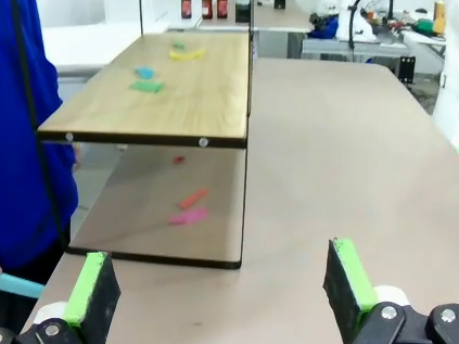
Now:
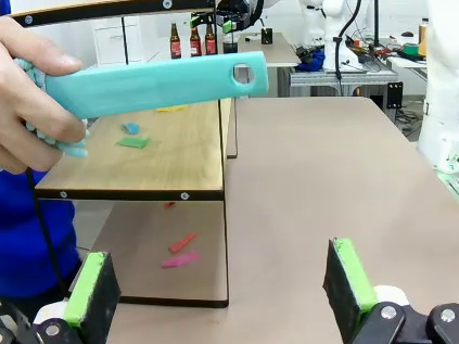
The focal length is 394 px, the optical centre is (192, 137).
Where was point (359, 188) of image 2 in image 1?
[377, 154]
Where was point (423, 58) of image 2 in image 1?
[438, 34]
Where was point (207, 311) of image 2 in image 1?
[218, 273]
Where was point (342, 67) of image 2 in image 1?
[355, 37]
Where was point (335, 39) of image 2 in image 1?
[350, 8]
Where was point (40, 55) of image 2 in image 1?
moved
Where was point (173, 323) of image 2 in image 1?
[180, 284]
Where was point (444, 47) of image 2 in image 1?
out of view
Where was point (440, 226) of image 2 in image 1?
out of view
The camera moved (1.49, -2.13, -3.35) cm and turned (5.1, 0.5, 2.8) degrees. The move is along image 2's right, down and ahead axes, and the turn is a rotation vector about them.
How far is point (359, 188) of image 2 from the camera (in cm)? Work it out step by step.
Match in image 1: (377, 154)
Lens distortion: too large to triangulate
Depth ~ 64.2 cm
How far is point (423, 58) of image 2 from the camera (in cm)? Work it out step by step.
Match in image 1: (438, 34)
Lens distortion: too large to triangulate
Depth ~ 205.8 cm
